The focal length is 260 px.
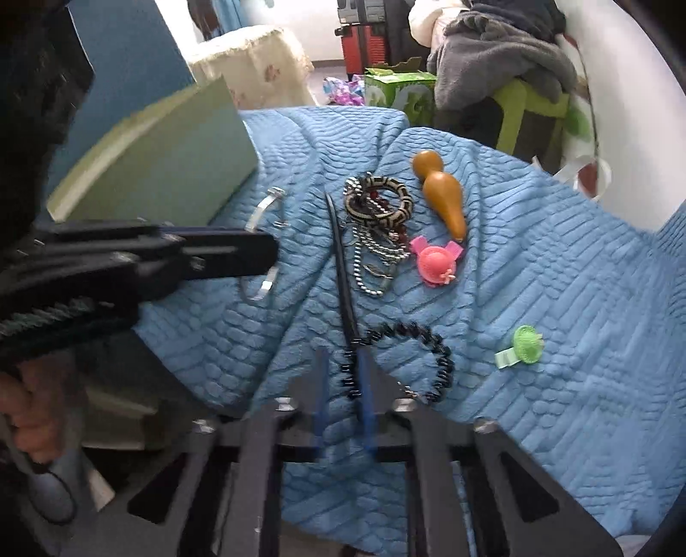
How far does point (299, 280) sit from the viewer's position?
169 mm

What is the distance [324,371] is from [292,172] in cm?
19.5

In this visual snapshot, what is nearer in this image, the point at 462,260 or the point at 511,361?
the point at 511,361

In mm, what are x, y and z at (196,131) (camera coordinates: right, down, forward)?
(-113, -121, 157)

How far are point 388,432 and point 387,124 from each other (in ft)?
0.959

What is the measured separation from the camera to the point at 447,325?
0.471 ft

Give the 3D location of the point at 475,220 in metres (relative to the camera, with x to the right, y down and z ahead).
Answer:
(0.098, -0.047, 0.169)

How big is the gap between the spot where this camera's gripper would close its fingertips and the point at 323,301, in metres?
0.043

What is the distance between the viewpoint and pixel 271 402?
0.078 m

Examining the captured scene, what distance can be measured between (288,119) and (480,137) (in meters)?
0.509

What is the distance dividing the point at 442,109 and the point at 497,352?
0.560 m

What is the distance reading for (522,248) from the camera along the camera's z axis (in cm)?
16.4

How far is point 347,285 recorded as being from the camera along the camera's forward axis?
0.161m

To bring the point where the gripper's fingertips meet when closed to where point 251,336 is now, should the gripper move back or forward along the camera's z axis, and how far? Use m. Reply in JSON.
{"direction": "forward", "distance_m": 0.026}

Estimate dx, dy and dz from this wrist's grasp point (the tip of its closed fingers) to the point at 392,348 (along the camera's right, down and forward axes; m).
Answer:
(0.028, -0.002, 0.013)

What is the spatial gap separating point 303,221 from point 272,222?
0.026 m

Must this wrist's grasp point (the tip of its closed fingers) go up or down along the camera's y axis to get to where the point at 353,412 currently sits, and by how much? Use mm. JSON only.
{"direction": "down", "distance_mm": 30}

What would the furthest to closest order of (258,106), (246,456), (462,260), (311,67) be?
(311,67) → (258,106) → (462,260) → (246,456)

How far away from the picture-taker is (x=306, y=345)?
0.148 metres

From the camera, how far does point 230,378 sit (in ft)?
0.470

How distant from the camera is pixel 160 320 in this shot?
0.564 feet

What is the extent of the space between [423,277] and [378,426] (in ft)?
0.345

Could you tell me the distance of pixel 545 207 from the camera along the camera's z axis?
0.596 ft

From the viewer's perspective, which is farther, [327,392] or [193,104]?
[193,104]

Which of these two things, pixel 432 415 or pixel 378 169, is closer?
pixel 432 415

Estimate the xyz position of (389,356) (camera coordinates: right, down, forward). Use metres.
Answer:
(0.027, 0.039, 0.140)

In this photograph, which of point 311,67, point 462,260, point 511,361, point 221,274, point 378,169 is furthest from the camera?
point 311,67
